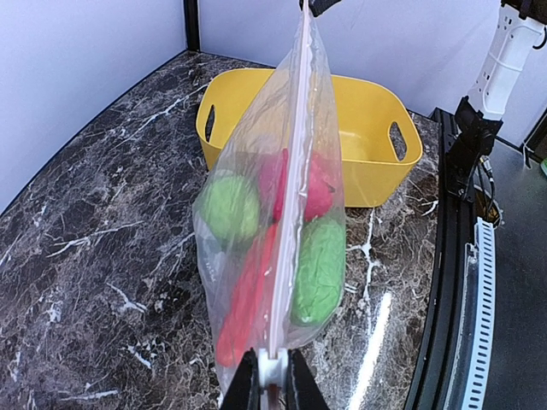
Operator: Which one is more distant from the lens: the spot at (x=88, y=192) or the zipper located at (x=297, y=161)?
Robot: The spot at (x=88, y=192)
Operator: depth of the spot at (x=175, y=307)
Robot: 33.7 centimetres
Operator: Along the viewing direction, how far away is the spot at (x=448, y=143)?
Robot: 55.2 centimetres
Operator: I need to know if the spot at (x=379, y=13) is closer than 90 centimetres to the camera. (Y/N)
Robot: Y
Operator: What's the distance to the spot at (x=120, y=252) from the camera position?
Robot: 37.4 centimetres
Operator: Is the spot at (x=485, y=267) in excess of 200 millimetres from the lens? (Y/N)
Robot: Y
